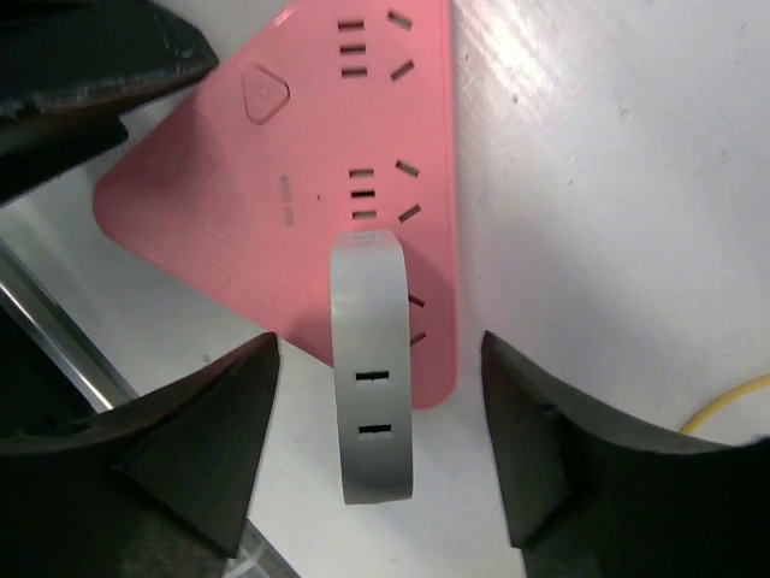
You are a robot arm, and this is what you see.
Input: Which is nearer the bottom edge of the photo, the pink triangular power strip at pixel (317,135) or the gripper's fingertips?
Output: the gripper's fingertips
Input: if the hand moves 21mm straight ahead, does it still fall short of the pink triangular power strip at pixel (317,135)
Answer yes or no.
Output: yes
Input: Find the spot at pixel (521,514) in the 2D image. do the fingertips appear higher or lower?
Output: higher
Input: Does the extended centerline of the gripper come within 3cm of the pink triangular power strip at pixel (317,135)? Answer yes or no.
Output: no
